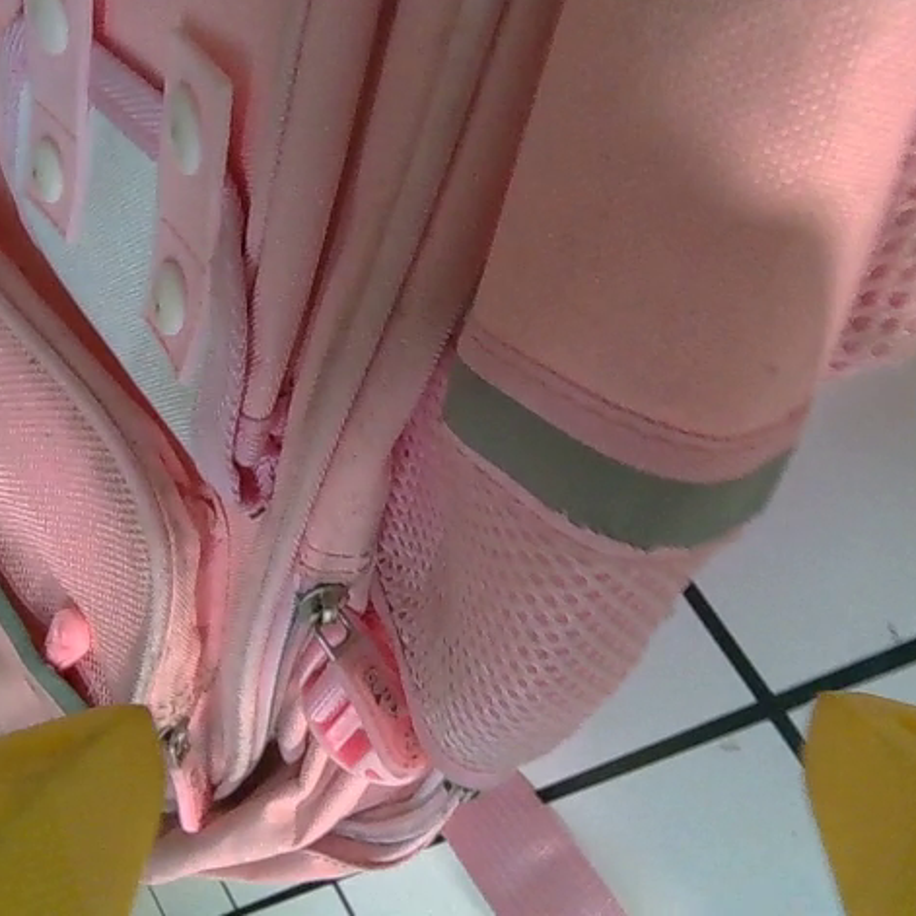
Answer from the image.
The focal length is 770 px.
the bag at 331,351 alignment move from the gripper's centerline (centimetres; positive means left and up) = (2, 3)
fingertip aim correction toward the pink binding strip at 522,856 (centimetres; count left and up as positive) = (-1, -10)
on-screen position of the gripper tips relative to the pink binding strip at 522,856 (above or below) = above
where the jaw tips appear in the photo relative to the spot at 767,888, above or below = above
